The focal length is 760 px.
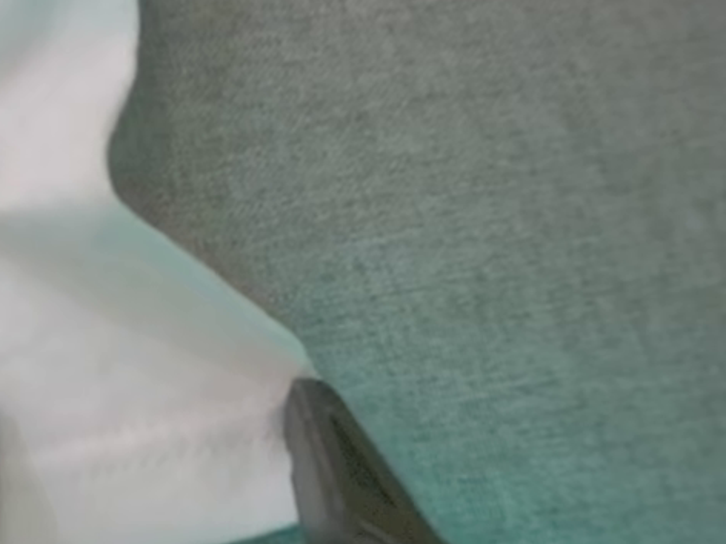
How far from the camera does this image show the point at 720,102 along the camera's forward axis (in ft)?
0.417

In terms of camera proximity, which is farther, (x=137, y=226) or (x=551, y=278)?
(x=551, y=278)

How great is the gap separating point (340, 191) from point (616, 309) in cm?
3.9

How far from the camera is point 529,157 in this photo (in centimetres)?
12.0

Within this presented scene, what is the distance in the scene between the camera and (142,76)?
4.53 inches

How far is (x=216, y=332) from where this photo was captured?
0.100m

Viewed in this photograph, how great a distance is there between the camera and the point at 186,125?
11.3cm

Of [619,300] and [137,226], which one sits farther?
[619,300]

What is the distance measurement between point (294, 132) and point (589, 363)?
5.1 centimetres

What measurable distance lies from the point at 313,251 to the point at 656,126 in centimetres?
5.1

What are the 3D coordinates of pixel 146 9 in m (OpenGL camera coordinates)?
(-0.033, 0.042, -0.119)

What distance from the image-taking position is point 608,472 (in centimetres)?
10.8

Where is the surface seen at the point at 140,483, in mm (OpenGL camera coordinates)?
(-28, -28, -95)

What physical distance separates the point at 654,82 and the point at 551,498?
0.062 meters

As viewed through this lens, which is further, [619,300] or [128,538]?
[619,300]

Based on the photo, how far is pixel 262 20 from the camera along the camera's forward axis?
121 mm

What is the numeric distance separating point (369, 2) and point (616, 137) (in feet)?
0.132

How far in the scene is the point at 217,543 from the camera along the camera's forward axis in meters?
0.095

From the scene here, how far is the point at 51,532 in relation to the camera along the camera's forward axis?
0.091m

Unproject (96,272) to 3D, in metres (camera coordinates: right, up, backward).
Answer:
(-0.034, 0.000, -0.095)
